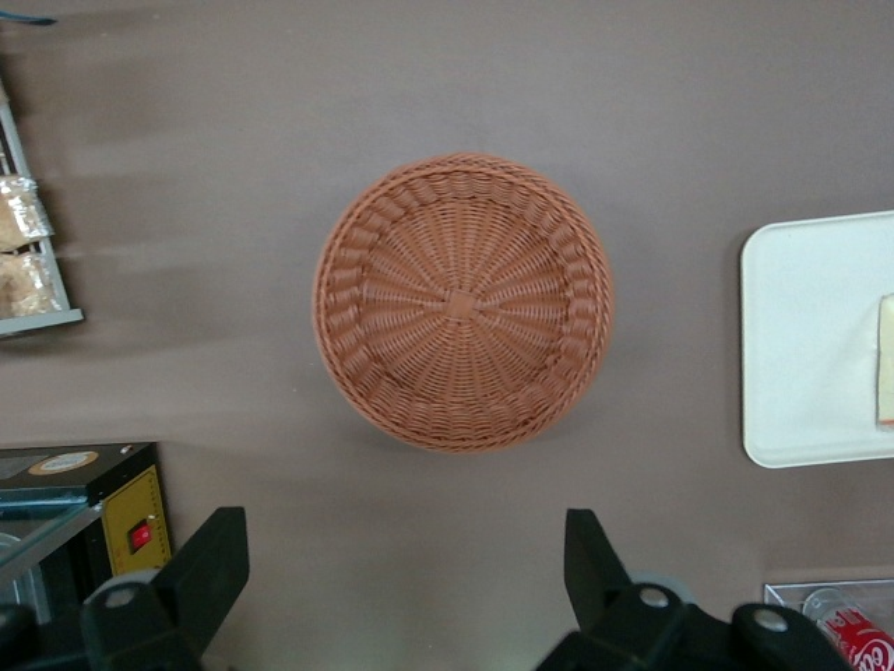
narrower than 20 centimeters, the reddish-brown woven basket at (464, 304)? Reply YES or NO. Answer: NO
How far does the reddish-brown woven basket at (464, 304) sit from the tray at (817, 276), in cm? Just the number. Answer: 37.1
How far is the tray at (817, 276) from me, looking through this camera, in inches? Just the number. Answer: 22.2
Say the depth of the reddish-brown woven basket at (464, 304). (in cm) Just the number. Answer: 56.8
